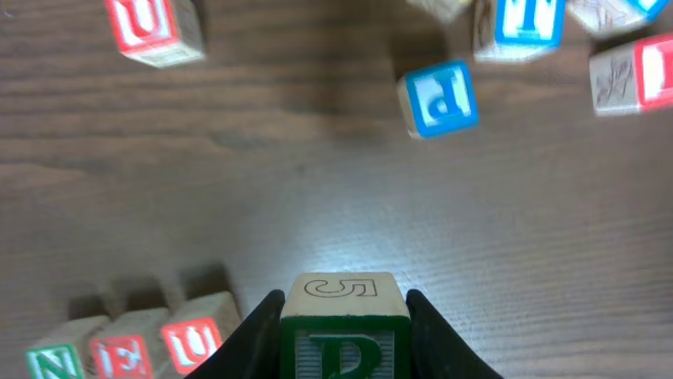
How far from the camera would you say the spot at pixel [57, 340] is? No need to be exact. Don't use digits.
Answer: twenty centimetres
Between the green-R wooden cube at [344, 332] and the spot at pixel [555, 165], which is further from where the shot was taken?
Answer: the spot at pixel [555, 165]
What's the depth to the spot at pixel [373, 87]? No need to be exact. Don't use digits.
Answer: nineteen centimetres
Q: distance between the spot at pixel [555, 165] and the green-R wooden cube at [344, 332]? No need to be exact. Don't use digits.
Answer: eighteen centimetres
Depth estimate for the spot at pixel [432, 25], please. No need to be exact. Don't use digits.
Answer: eighteen centimetres
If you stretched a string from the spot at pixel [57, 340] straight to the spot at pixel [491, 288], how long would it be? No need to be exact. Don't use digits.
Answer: twenty-six centimetres
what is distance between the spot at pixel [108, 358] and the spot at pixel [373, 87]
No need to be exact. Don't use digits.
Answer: twenty-one centimetres
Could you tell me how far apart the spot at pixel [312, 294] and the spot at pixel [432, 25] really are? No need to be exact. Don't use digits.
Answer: sixteen centimetres
